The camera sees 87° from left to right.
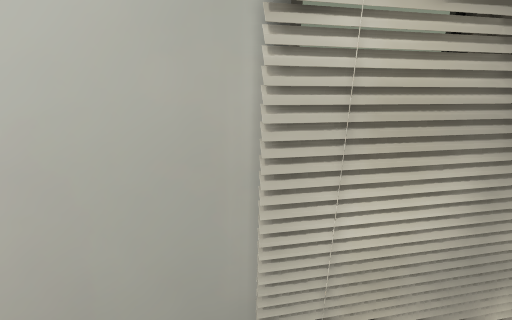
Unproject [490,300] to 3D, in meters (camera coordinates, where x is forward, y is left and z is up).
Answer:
(0.686, -0.595, -0.356)

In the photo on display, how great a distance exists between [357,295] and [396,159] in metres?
0.31

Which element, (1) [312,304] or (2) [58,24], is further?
(1) [312,304]

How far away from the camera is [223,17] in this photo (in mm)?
409

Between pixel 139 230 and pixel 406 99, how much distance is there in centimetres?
51.9

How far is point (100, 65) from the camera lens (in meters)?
0.40

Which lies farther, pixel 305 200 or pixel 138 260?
pixel 138 260

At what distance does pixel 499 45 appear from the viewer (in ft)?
1.51

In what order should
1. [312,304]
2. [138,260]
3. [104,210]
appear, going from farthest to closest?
[312,304] > [138,260] > [104,210]

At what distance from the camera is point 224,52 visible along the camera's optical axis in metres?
0.42

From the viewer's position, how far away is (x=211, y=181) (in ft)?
1.61

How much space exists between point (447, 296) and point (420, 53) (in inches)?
22.07

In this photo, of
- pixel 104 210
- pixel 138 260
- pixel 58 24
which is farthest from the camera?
pixel 138 260

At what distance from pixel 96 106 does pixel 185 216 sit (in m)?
0.23

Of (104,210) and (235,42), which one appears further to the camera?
(104,210)

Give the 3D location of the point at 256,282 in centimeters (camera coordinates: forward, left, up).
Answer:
(58.5, -0.1, -26.5)

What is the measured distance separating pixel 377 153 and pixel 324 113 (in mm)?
137

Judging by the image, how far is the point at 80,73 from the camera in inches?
15.54

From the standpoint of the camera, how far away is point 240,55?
43.1 centimetres

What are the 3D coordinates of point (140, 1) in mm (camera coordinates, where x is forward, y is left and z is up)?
(381, 163, 223)

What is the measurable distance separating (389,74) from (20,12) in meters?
0.54

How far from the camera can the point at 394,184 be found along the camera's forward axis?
1.684ft

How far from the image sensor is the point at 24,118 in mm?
399
